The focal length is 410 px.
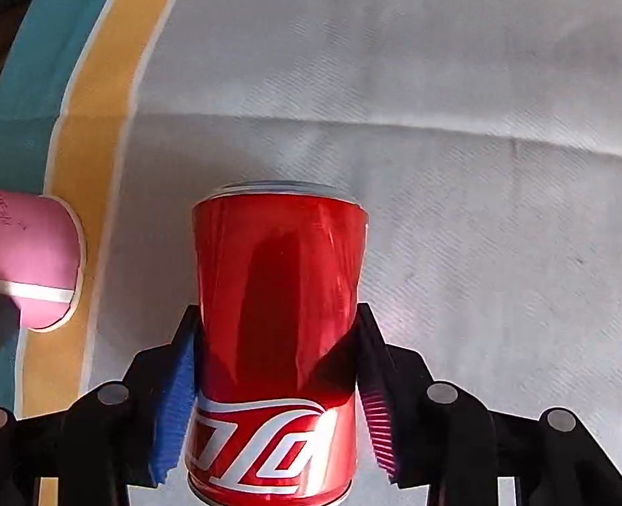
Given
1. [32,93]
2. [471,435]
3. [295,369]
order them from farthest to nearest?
[32,93] → [295,369] → [471,435]

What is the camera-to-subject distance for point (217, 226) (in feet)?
0.353

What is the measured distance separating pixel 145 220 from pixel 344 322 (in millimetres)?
110

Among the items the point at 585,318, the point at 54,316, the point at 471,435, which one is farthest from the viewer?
the point at 54,316

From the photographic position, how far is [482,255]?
14.4 cm

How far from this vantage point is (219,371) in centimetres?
10.3

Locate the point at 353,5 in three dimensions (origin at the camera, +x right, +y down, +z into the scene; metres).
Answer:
(0.022, -0.113, 0.165)

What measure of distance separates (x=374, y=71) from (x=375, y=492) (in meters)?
0.171

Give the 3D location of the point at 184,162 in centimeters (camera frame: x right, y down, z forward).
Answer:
(-5.6, -3.9, 17.3)

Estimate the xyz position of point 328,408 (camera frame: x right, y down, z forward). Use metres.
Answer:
(0.005, 0.041, 0.103)

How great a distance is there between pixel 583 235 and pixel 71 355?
0.234m

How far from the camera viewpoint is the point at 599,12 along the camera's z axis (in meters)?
0.138

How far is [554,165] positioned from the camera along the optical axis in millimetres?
141

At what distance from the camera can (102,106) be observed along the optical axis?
0.186 m

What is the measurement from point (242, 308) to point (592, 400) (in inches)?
5.46

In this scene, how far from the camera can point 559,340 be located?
0.134 meters

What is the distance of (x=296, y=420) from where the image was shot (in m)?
0.100

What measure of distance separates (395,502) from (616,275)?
4.84 inches

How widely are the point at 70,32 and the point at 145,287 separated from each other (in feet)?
0.580

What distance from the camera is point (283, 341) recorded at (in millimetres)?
102

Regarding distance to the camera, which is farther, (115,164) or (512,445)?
(115,164)

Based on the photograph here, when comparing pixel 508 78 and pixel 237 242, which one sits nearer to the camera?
pixel 237 242

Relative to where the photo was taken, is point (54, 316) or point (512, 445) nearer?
point (512, 445)
